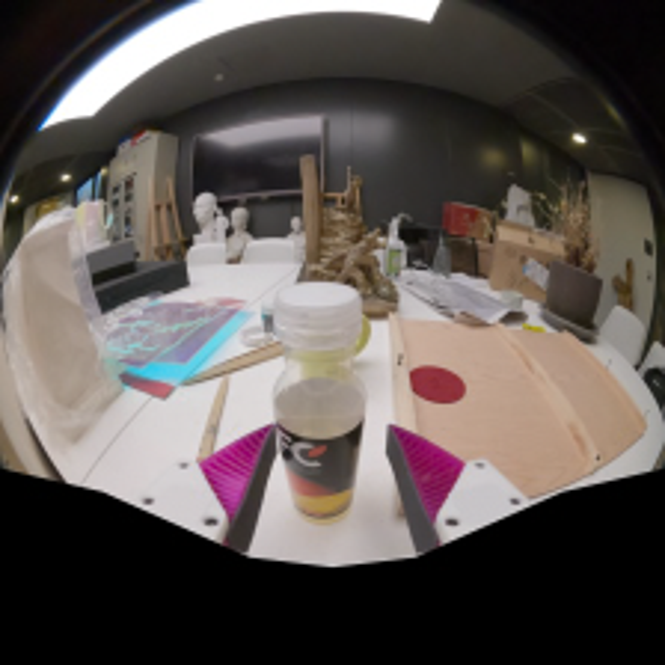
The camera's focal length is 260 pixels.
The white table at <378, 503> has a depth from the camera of 0.193 metres.
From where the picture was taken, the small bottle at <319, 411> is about 0.119 metres away.
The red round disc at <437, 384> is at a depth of 0.353 metres.
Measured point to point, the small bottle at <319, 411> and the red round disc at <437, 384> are 0.286 metres apart.
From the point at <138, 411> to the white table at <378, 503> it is 0.326 metres.
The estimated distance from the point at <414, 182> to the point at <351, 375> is 2.633 metres.
